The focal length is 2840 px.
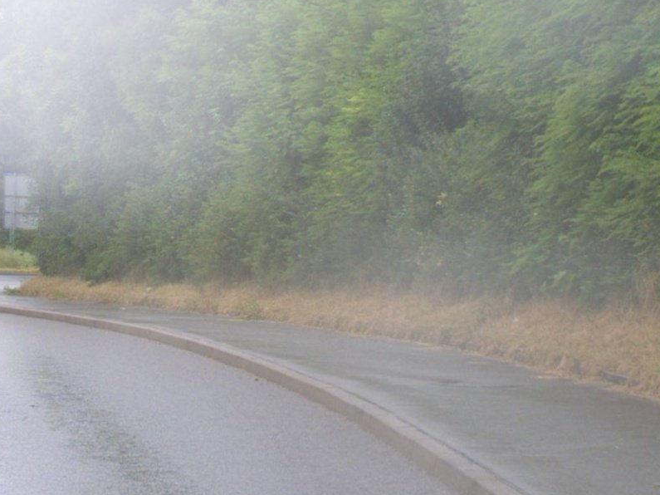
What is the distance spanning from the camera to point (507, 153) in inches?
1187

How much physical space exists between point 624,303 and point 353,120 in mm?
15050

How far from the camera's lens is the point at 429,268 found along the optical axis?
35.5m

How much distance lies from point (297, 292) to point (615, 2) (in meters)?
17.9

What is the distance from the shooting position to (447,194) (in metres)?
34.1

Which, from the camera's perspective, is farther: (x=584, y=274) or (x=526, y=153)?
(x=526, y=153)

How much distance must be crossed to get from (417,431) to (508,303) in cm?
1160

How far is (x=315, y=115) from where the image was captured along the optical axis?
43.6 m

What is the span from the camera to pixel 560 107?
28743 millimetres

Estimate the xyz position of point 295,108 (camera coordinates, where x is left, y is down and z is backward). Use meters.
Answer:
(0.55, -2.21, -45.39)

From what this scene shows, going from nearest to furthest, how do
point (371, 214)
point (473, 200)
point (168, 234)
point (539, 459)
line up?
point (539, 459) < point (473, 200) < point (371, 214) < point (168, 234)

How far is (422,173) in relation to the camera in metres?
35.4

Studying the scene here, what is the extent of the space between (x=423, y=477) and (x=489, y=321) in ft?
47.0

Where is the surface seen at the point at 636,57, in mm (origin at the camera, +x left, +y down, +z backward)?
(-2767, -1703, -25803)

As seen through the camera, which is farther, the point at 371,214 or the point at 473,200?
the point at 371,214

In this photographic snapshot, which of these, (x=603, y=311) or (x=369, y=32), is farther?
(x=369, y=32)

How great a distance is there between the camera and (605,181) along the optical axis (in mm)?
26746

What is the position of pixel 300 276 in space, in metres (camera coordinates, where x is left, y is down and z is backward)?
(0.45, 0.44, -44.69)

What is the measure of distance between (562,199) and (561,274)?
2.77 feet

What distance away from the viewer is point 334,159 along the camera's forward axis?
42.0 m

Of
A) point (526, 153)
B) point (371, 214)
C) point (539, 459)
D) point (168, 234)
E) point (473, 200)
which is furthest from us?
point (168, 234)

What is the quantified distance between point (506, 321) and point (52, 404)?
349 inches

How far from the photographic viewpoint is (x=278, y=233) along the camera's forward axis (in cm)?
4555
